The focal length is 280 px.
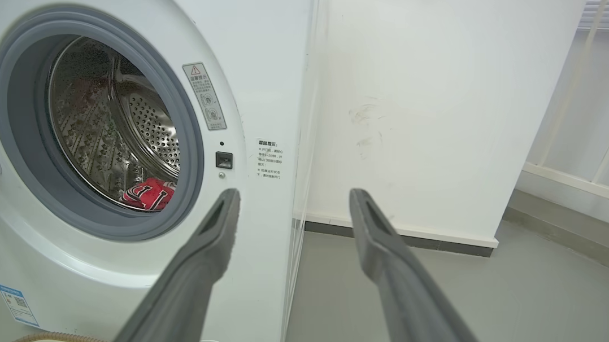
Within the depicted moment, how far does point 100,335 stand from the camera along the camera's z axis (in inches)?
20.37

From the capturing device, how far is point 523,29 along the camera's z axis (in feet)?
2.56

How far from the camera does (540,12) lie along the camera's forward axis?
2.495 feet

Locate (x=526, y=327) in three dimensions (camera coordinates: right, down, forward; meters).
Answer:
(0.600, 0.424, 0.741)

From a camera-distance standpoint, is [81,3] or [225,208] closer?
[225,208]

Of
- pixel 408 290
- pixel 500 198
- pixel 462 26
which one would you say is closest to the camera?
pixel 408 290

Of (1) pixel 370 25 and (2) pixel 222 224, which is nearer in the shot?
(2) pixel 222 224

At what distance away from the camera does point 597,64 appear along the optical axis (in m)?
1.12

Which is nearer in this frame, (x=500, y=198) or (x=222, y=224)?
(x=222, y=224)

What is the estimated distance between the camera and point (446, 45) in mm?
817

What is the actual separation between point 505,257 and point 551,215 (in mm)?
448

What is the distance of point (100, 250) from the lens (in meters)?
0.46

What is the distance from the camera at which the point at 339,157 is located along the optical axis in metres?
0.97

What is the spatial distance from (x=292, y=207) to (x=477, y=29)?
78.9 cm

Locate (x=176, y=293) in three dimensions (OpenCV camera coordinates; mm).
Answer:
(-32, 30, 66)

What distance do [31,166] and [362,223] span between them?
22.41 inches

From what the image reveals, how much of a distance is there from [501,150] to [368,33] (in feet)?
1.80

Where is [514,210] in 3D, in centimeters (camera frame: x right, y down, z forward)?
(95.6, 18.1, 128.8)

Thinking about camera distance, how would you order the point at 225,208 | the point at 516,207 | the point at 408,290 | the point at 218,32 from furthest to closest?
the point at 516,207
the point at 218,32
the point at 225,208
the point at 408,290

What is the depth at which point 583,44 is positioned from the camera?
113.5 cm

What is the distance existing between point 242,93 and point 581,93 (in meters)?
1.51

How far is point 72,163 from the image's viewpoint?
506 millimetres

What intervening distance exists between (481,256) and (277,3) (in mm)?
1105
